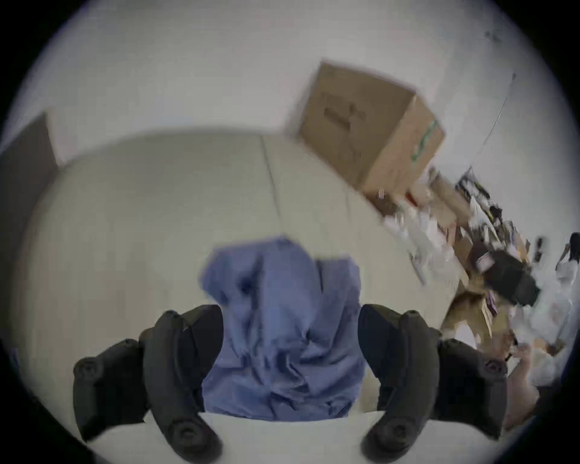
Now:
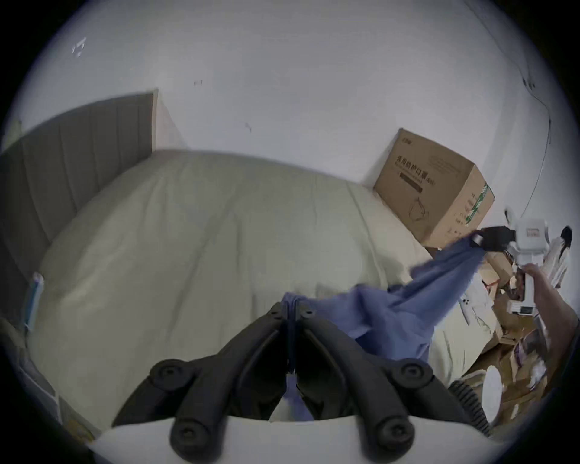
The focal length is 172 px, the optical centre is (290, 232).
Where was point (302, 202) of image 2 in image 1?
[190, 173]
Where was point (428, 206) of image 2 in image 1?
[359, 146]
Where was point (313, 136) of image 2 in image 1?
[212, 91]
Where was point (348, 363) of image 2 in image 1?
on the gripper
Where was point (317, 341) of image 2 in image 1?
on the gripper
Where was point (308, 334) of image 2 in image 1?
on the gripper
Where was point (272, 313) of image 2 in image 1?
on the gripper
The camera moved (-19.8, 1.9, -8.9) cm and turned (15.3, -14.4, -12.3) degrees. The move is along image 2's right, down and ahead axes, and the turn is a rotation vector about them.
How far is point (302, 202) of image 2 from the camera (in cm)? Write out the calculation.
In image 1: (190, 173)
Lens distortion: too large to triangulate
Depth: about 64.5 cm
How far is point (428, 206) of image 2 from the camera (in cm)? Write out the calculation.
In image 1: (359, 146)
Lens distortion: too large to triangulate
Depth: about 69.0 cm
